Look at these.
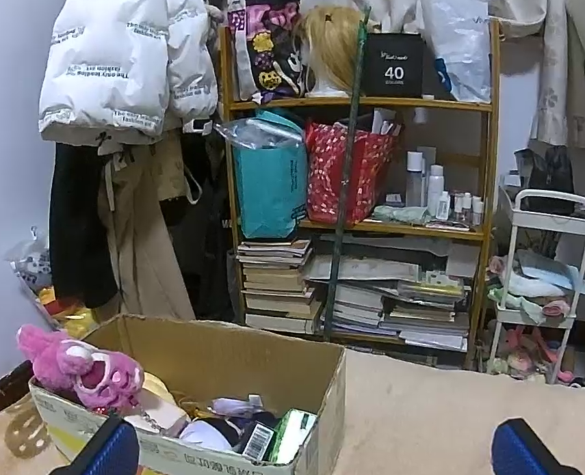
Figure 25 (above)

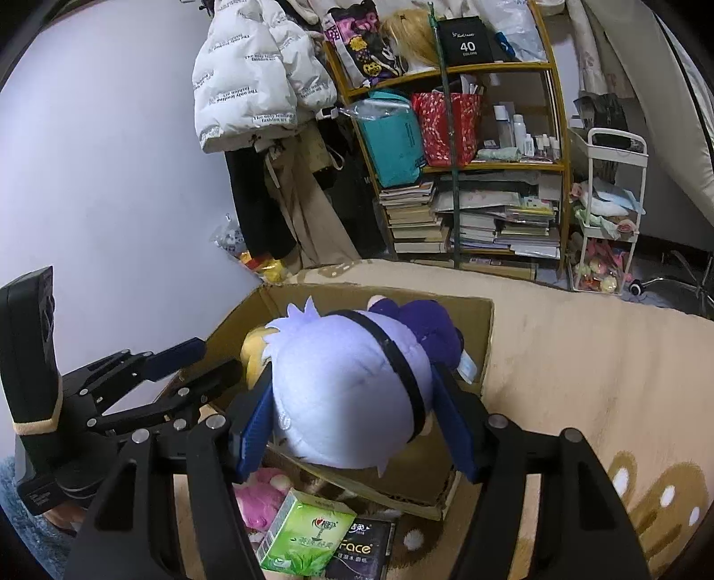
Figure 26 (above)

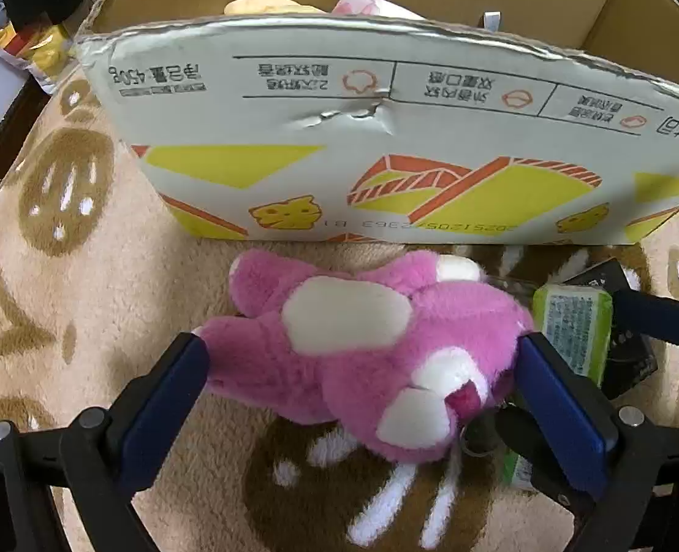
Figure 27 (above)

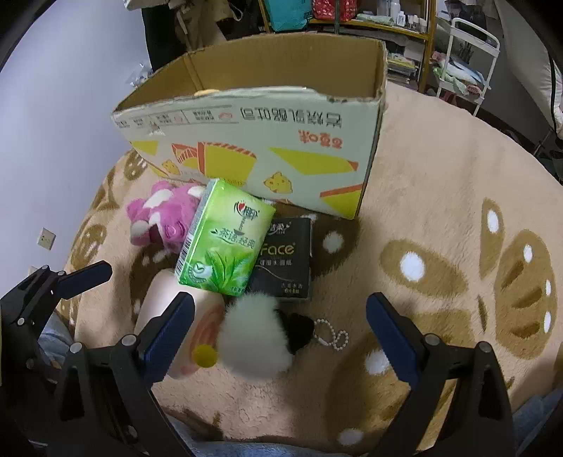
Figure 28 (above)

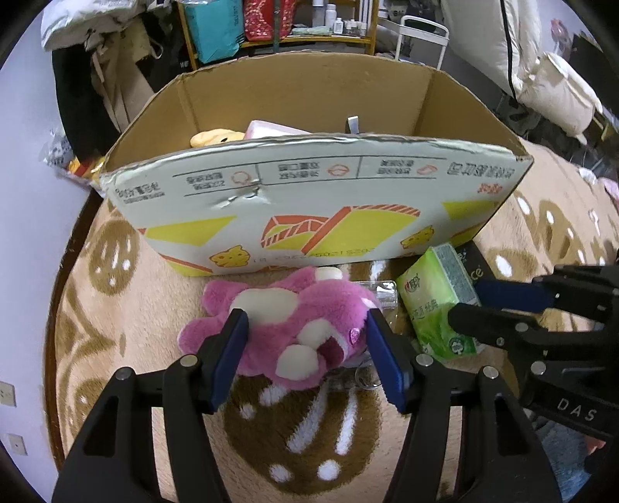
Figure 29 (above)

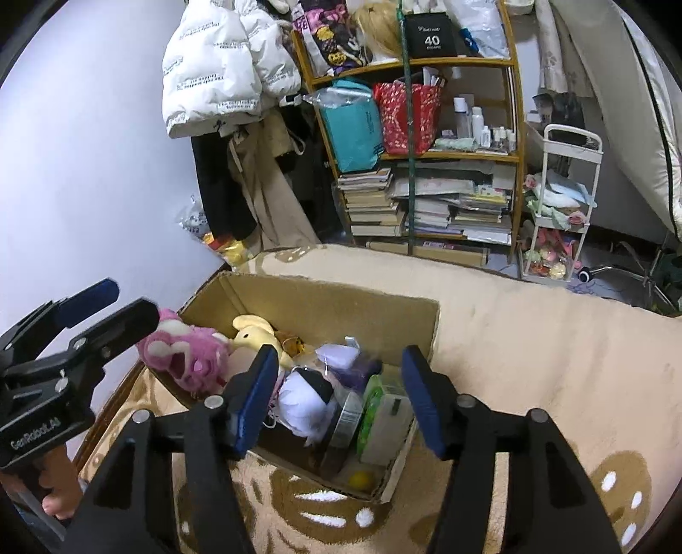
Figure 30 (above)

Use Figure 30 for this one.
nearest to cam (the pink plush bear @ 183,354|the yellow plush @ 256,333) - the pink plush bear
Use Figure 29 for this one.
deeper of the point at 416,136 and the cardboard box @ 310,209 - the point at 416,136
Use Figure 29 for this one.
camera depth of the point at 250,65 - 15.2 centimetres
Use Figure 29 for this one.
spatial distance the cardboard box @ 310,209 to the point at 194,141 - 15.1 centimetres
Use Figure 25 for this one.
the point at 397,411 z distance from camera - 41.3 centimetres
